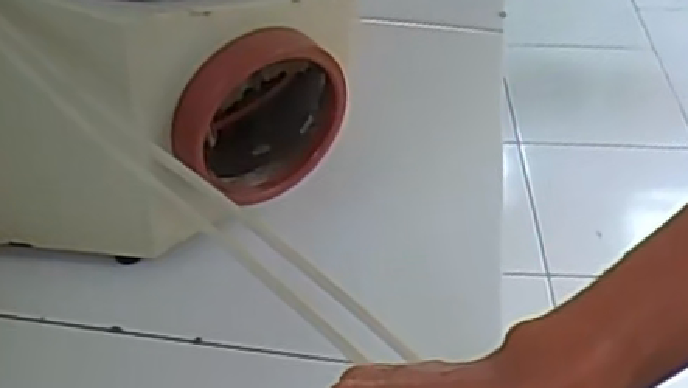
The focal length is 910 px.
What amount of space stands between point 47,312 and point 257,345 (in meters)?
0.14

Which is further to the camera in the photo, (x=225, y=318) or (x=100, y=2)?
(x=225, y=318)

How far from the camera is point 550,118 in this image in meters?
2.05

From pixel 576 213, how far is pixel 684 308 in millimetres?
1469

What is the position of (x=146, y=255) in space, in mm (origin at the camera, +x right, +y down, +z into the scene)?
(-134, 42, 608)

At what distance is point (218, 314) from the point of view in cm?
58.3

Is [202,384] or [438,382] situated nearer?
[438,382]

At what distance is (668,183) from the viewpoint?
195.3 cm

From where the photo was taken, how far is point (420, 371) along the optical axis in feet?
1.32

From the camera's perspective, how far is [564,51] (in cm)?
225.7

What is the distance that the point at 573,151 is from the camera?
198.6 cm

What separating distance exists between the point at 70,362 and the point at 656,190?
1.60 metres

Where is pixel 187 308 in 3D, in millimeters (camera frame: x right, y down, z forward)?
(-103, 75, 587)

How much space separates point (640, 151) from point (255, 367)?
161.6 centimetres

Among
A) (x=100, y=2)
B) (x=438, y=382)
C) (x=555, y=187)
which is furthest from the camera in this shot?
(x=555, y=187)

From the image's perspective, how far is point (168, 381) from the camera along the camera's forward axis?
57.4 cm

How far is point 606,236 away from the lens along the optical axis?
5.793ft

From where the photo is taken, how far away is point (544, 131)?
6.626 ft

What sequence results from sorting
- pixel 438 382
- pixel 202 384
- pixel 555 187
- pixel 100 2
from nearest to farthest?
pixel 438 382, pixel 100 2, pixel 202 384, pixel 555 187

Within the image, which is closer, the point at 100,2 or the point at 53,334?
the point at 100,2

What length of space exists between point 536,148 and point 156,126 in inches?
59.80

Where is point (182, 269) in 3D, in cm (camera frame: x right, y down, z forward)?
(-10.8, 5.0, 60.0)

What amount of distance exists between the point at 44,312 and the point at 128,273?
60 millimetres
